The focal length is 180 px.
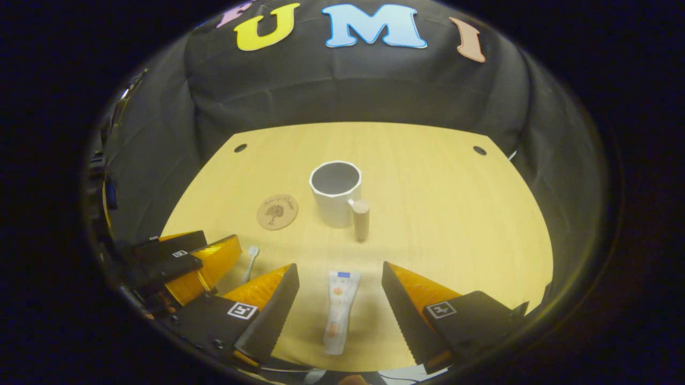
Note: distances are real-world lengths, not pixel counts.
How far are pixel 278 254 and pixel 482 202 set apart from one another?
1.462 ft

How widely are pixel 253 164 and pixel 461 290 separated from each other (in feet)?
1.951

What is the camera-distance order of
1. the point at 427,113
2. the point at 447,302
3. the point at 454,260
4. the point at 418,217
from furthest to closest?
the point at 427,113
the point at 418,217
the point at 454,260
the point at 447,302

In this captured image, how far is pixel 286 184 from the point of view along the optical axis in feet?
1.234

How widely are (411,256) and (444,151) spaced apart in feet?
1.264

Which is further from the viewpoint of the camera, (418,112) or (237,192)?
(418,112)

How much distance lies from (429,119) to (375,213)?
56.7 cm

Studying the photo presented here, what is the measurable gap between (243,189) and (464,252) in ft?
1.658

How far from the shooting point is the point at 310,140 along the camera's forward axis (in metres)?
0.513

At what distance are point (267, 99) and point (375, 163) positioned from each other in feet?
1.935

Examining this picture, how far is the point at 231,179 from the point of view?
40.6 cm

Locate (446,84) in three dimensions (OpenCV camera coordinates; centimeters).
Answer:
(39.3, -49.1, 42.4)

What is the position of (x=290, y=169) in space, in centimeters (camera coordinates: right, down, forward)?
(-13.4, -8.0, 41.4)

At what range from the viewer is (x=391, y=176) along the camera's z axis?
1.236 ft

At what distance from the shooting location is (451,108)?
1.667 ft

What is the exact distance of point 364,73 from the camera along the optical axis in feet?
1.550

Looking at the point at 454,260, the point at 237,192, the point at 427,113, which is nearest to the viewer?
the point at 454,260

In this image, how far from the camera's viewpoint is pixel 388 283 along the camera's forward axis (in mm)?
124

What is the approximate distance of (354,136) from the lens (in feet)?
1.684

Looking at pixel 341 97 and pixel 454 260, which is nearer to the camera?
pixel 454 260

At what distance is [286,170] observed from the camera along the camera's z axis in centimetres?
41.2

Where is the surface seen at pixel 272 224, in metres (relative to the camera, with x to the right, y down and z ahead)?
(-0.137, 0.059, 0.303)

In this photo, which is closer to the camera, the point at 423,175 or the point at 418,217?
the point at 418,217
